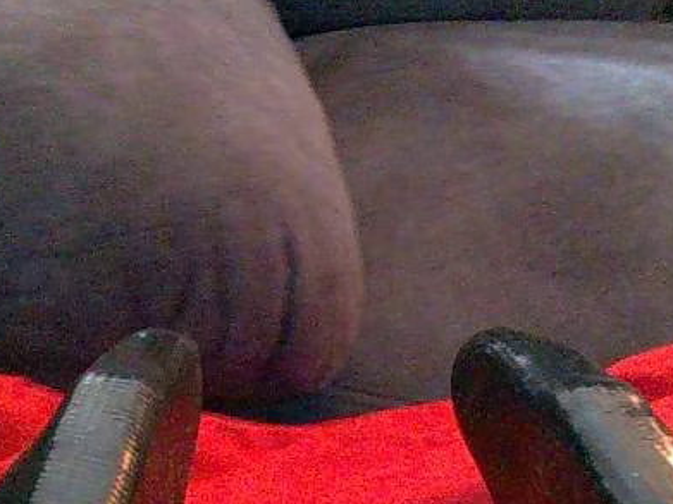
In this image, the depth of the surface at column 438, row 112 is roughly 47 centimeters.
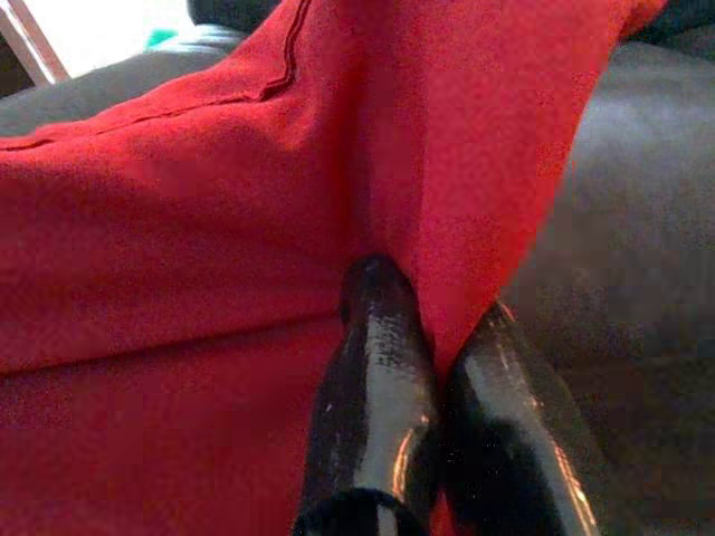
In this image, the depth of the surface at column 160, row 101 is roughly 11 centimeters.
